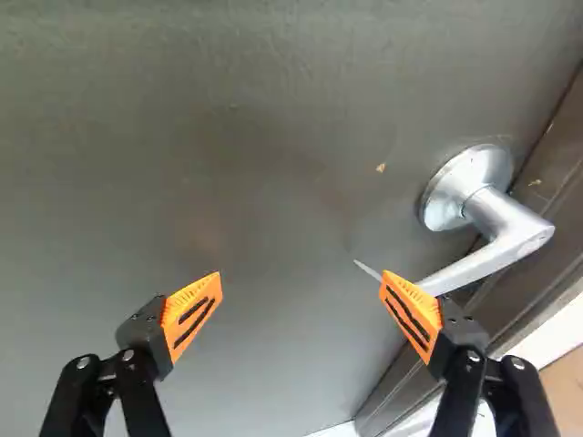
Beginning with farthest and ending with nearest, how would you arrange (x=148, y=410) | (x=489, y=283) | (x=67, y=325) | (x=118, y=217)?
(x=489, y=283), (x=67, y=325), (x=118, y=217), (x=148, y=410)

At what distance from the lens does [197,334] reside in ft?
0.763

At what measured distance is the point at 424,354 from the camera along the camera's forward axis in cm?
12.5

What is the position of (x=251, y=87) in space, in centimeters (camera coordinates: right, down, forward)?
(-2.5, -7.4, 11.6)

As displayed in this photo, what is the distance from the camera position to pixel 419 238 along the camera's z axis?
22.3 centimetres

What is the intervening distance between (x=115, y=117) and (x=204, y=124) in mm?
43

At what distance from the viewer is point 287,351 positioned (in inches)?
12.04

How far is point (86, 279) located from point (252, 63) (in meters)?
0.194

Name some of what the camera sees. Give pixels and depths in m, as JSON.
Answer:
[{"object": "lever", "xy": [492, 255], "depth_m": 0.141}]

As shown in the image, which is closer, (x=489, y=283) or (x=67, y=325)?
(x=67, y=325)

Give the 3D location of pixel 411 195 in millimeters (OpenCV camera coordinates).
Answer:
(96, -27, 186)

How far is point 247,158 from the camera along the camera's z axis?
0.137m

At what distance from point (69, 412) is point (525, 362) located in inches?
7.71

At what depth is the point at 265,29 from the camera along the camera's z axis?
103mm

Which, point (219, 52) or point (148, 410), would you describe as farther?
point (219, 52)

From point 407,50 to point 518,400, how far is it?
6.92 inches

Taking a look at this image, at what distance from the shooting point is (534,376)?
0.092 metres

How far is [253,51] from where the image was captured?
10.7cm
